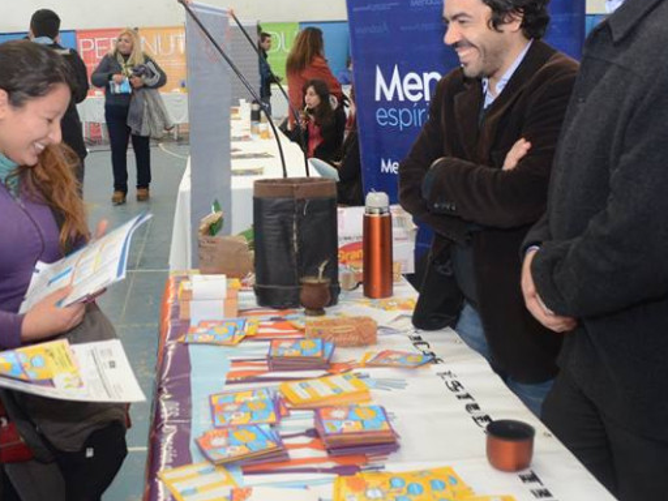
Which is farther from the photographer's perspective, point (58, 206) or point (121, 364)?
point (58, 206)

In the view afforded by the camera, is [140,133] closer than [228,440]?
No

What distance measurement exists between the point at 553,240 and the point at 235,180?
288 cm

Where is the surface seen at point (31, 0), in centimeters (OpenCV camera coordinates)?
(-491, -407, 1314)

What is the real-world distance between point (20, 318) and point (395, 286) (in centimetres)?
110

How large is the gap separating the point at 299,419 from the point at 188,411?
0.69 feet

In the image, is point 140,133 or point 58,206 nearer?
point 58,206

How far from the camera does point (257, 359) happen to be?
182 cm

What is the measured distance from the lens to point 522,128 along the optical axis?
1.98m

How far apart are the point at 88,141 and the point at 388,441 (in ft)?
39.2

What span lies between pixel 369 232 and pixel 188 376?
68 cm

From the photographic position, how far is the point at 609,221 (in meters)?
1.33

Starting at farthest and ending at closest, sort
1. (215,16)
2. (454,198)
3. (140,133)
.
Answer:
1. (140,133)
2. (215,16)
3. (454,198)

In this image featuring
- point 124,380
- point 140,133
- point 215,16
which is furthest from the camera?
point 140,133

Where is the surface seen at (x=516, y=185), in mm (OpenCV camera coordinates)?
(396, -144, 1901)

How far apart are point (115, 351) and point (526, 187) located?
966 mm

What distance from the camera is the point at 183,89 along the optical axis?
12.6m

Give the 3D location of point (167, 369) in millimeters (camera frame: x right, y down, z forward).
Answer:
(-351, 251, 1768)

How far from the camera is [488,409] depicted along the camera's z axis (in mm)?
1590

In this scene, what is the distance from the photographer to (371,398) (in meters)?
1.59

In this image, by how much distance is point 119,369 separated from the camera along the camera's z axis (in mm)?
1388

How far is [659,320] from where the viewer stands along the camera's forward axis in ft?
4.61

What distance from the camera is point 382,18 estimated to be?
3376mm
